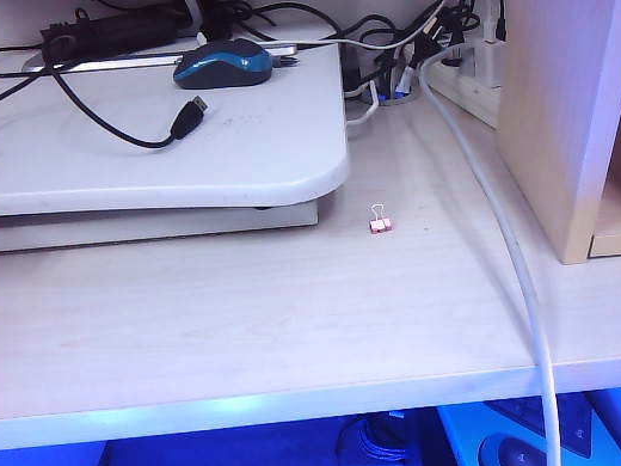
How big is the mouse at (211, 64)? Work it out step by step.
Real size ≈ 9.1 cm
Opposite edges: (176, 68), (271, 59)
Size in pixels = √((271 − 176)² + (68 − 59)²) = 95 px
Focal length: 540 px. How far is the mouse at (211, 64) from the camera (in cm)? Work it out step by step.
Distance from the camera = focal length × real size / size in pixels = 540 × 9.1 / 95 = 51.7 cm
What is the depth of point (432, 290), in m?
0.358
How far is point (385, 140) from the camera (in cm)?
55.3
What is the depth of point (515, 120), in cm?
44.7
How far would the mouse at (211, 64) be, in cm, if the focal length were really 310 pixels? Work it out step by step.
Distance from the camera = focal length × real size / size in pixels = 310 × 9.1 / 95 = 29.7 cm
